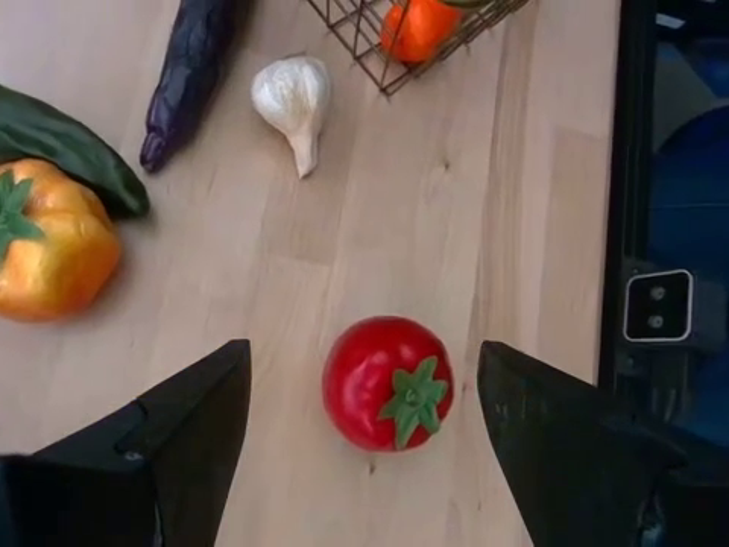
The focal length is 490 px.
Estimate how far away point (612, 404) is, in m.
0.075
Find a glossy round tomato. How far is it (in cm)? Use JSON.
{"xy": [388, 383], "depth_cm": 23.3}
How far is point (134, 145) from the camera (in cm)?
31.0
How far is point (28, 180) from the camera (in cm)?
23.5
